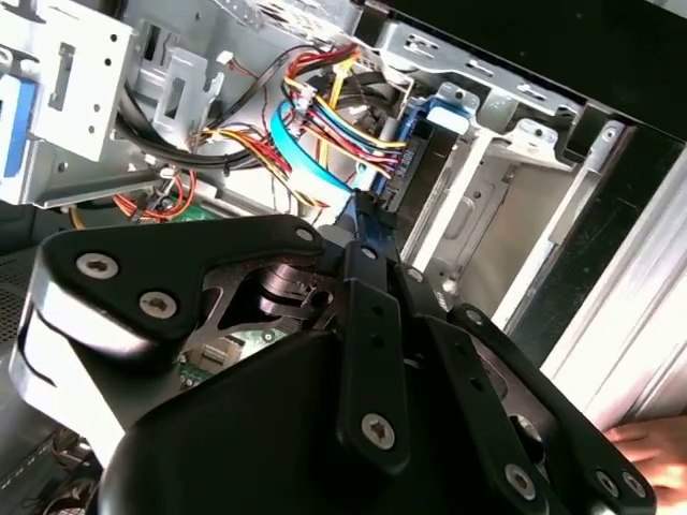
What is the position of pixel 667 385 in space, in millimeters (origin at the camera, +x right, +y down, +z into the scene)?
(282, 113, 365)

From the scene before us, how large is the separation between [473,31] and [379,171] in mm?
63

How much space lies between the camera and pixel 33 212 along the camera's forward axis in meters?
0.372

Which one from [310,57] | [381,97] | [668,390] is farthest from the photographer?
[668,390]

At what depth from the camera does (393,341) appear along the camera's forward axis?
0.086 m

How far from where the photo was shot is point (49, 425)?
1.155 ft

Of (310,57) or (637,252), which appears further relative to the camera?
(637,252)

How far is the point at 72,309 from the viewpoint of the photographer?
65mm

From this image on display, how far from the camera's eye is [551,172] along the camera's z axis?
0.236 m

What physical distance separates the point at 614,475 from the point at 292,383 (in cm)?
6.9

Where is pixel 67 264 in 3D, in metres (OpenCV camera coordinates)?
(-0.044, 0.001, 0.068)

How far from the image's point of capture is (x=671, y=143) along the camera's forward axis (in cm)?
15.6

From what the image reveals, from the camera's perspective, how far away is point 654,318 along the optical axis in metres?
0.351

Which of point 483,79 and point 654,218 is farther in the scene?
point 654,218

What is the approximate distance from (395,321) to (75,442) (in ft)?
1.368

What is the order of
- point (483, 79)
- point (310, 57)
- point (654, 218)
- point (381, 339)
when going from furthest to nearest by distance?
point (654, 218) > point (310, 57) > point (483, 79) > point (381, 339)

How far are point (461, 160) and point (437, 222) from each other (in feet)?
0.098

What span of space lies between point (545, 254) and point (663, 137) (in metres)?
0.059

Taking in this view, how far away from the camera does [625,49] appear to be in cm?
15.0

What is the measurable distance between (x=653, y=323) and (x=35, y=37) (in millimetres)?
455

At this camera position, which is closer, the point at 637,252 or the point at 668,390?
the point at 637,252

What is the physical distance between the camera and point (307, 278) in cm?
11.2

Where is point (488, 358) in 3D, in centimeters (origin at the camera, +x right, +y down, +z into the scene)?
(3.9, 2.8, 11.3)
